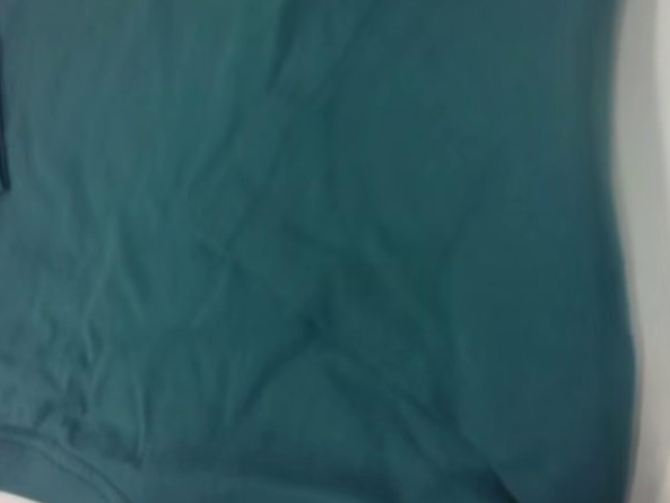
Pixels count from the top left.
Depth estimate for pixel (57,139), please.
around 13.5 inches
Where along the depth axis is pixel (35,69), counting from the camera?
around 14.2 inches
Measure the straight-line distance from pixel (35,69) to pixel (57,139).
around 1.9 inches
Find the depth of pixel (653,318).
around 7.7 inches
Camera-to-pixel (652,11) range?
around 8.3 inches
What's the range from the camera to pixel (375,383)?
around 9.3 inches
